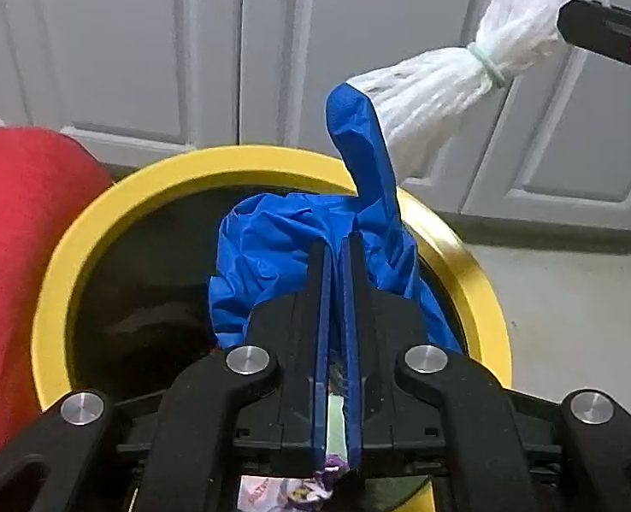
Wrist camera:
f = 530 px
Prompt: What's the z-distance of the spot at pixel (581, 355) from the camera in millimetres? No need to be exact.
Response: approximately 868 millimeters

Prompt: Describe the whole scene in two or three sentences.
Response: A black gripper holds a crumpled blue item, which looks like fabric or plastic, over a round, dark container with a yellow rim. A bundle of white strands tied with a pale green band is at the upper right, next to a black object at the edge of the view. Light grey panelled cabinet doors stand behind, with something red at the left and a pale floor at the right.

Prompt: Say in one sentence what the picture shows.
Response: A black two-fingered gripper is holding a crumpled blue item above a round, yellow-rimmed container in front of light grey panelled doors.

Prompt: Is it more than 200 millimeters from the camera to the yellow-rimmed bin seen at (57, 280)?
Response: yep

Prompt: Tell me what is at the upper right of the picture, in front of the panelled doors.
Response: It is a bundle of white strands, like a mop head, tied with a pale green band.

